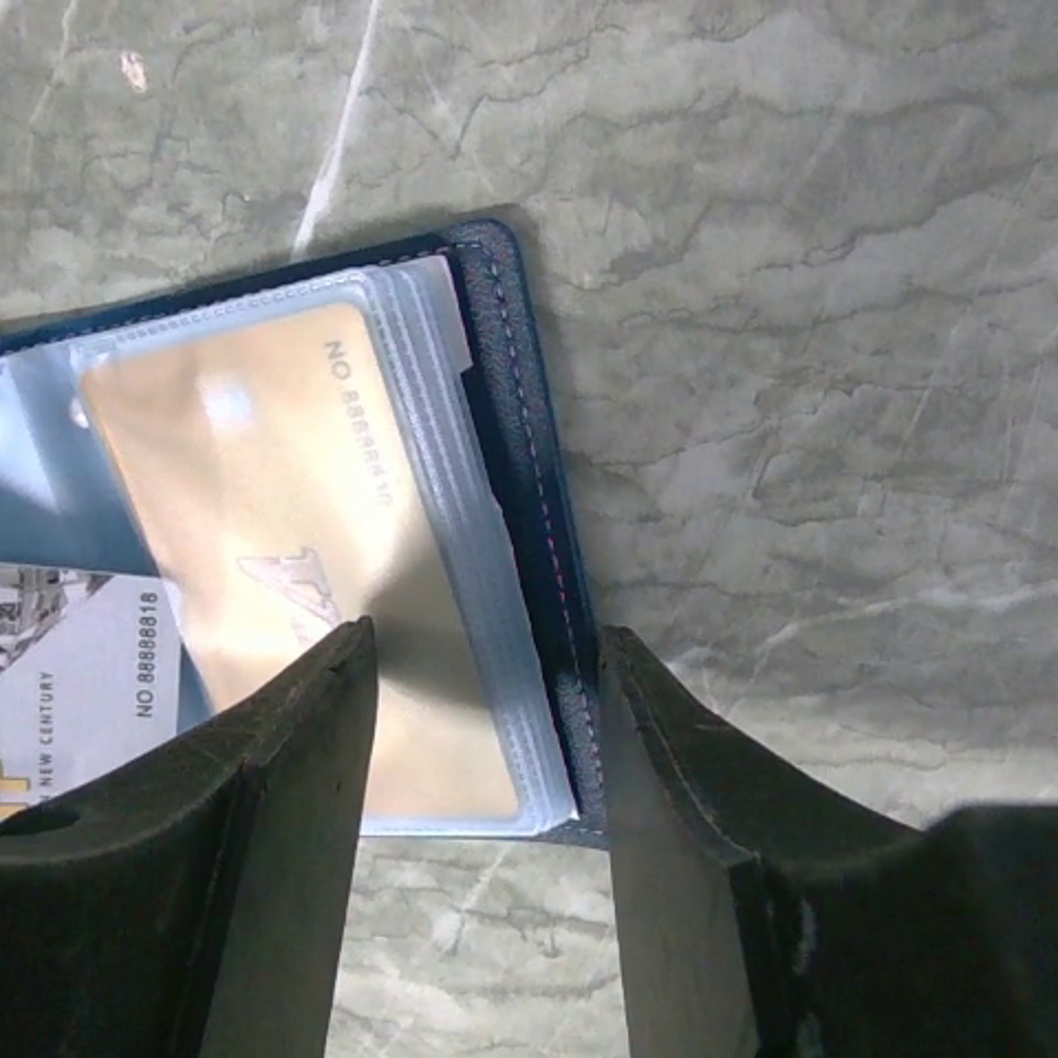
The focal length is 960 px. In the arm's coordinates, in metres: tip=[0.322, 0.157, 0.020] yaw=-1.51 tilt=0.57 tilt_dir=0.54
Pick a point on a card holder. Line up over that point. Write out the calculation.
Card holder: at (505, 380)
Where the gripper would land: (484, 643)
Offset right in the image ≈ 0.001 m
Offset up in the image ≈ 0.040 m
Image right, in the arm's axes = (cos(yaw), sin(yaw)) = (cos(-1.51), sin(-1.51)) = (0.061, -0.998)
Image up, in the arm's axes = (-sin(yaw), cos(yaw)) = (0.998, 0.061)
Move = offset right × image right + offset up × image up = 0.001 × (0.061, -0.998) + 0.040 × (0.998, 0.061) = (0.040, 0.001) m
Goal = tip + move = (0.322, 0.157) + (0.040, 0.001) = (0.362, 0.158) m
Distance to move = √(0.040² + 0.001²) = 0.040 m
Lined up to begin with (within 0.02 m)? 0.040 ≥ 0.02, so no
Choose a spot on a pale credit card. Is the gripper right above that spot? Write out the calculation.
Pale credit card: at (5, 662)
Where the gripper would land: (484, 643)
Offset right in the image ≈ -0.086 m
Offset up in the image ≈ -0.012 m
Image right, in the arm's axes = (cos(yaw), sin(yaw)) = (cos(-1.51), sin(-1.51)) = (0.061, -0.998)
Image up, in the arm's axes = (-sin(yaw), cos(yaw)) = (0.998, 0.061)
Move = offset right × image right + offset up × image up = -0.086 × (0.061, -0.998) + (-0.012) × (0.998, 0.061) = (-0.017, 0.085) m
Goal = tip + move = (0.322, 0.157) + (-0.017, 0.085) = (0.305, 0.242) m
Distance to move = √((-0.017)² + 0.085²) = 0.087 m
Lined up (within 0.02 m)? 0.087 ≥ 0.02, so no
